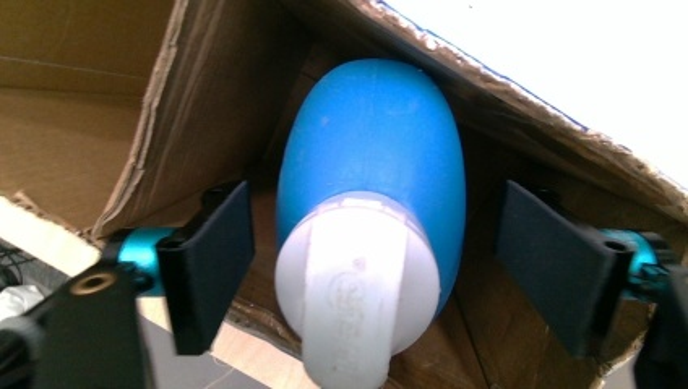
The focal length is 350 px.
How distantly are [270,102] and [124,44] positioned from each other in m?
0.089

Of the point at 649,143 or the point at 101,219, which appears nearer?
the point at 101,219

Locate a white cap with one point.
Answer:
(370, 211)

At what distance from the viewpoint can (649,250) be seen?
0.237 ft

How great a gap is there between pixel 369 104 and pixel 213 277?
0.057 metres

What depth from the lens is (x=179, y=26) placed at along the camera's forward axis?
8.9 centimetres

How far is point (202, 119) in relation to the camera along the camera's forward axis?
13.1 centimetres

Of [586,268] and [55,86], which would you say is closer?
[586,268]

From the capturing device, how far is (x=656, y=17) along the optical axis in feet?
0.703

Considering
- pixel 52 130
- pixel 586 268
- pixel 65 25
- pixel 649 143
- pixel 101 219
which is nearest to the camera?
pixel 586 268

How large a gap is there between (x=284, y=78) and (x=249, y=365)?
25.6cm

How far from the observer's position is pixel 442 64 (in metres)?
0.089

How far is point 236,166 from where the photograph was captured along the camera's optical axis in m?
0.206

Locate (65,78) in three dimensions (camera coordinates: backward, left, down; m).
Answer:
(-0.176, 0.140, -0.059)

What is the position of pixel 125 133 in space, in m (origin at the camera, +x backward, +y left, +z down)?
(-0.174, 0.109, -0.030)

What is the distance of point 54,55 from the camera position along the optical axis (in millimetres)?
166

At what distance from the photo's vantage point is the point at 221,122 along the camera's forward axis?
0.152m

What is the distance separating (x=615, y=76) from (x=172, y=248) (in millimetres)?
274
